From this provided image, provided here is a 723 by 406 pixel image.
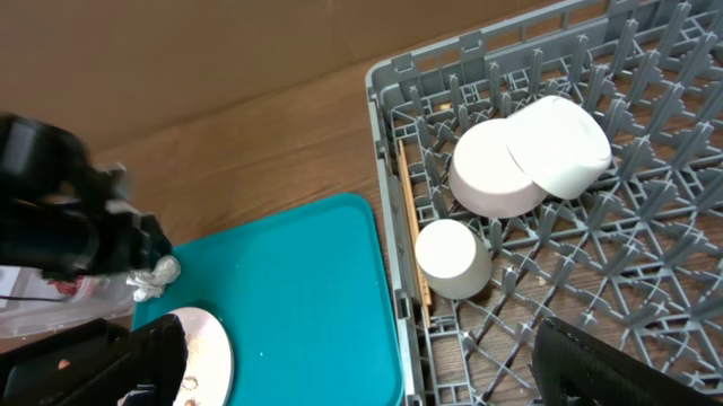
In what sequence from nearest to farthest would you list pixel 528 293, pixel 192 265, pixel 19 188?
1. pixel 19 188
2. pixel 528 293
3. pixel 192 265

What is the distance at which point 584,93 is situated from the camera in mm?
495

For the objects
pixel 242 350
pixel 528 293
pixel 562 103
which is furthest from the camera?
pixel 242 350

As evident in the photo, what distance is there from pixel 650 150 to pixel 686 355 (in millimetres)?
216

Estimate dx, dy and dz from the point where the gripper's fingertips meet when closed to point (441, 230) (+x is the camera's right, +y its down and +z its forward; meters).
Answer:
(0.079, -0.007, 0.254)

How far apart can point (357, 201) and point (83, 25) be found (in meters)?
0.535

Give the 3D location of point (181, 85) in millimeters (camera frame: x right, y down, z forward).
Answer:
(-344, -226, 708)

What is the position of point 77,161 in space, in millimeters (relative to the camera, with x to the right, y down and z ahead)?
(-267, -38, 345)

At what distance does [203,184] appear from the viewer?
2.246 ft

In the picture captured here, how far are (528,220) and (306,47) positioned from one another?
472 mm

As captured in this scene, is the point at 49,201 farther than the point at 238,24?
No

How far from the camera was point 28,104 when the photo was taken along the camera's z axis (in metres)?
0.731

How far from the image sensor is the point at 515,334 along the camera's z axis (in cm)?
39.3

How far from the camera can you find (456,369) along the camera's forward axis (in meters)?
0.396

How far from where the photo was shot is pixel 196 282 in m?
0.581

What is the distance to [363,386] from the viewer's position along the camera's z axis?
0.430m

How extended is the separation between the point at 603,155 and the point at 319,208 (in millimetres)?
367

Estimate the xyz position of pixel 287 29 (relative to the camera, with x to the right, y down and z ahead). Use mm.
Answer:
(-120, -292, 620)

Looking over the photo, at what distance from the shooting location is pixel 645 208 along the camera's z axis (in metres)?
0.379

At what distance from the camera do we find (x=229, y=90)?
728 mm

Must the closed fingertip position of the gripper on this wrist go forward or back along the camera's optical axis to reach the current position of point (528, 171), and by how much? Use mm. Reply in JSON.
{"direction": "forward", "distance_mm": 283}

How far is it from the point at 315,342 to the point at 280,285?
99 mm

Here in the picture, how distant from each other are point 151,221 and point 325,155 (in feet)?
0.923

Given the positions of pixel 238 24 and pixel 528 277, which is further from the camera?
pixel 238 24

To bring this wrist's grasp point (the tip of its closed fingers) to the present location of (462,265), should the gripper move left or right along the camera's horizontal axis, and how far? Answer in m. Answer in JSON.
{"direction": "right", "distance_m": 0.094}

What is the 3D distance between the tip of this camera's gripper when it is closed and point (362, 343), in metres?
0.385

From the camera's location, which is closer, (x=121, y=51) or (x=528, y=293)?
(x=528, y=293)
